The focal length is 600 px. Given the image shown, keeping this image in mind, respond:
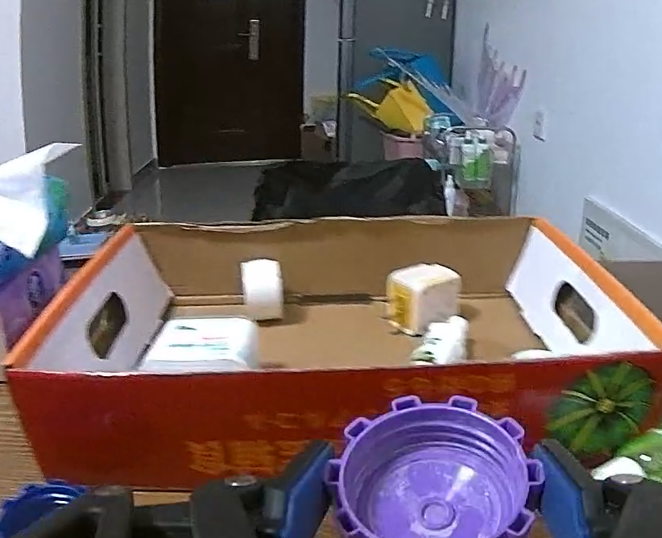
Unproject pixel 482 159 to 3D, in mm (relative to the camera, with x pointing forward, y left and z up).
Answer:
(1841, -468, 349)

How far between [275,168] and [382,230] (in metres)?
1.023

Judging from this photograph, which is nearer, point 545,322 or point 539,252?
point 545,322

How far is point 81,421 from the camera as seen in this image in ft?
0.854

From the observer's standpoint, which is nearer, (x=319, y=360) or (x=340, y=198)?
(x=319, y=360)

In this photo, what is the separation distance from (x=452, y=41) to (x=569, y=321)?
273.3 centimetres

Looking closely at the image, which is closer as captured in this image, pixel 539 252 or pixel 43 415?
pixel 43 415

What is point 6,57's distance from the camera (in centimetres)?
226.0

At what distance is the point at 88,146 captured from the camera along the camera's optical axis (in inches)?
130.71

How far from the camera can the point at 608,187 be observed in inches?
52.53

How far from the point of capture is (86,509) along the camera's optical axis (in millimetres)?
90

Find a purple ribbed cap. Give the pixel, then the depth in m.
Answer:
(436,498), 0.141 m

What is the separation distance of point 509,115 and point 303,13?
2.840m

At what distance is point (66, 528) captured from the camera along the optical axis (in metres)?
0.085

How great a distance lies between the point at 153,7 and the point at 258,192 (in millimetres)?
3560

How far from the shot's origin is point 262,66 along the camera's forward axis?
4.463 metres

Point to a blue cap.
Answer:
[29, 506]

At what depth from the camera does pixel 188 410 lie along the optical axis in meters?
0.258

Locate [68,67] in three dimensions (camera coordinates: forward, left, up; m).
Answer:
(2.875, 1.426, 1.067)

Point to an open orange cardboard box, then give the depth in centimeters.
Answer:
[285, 407], 25.8 centimeters
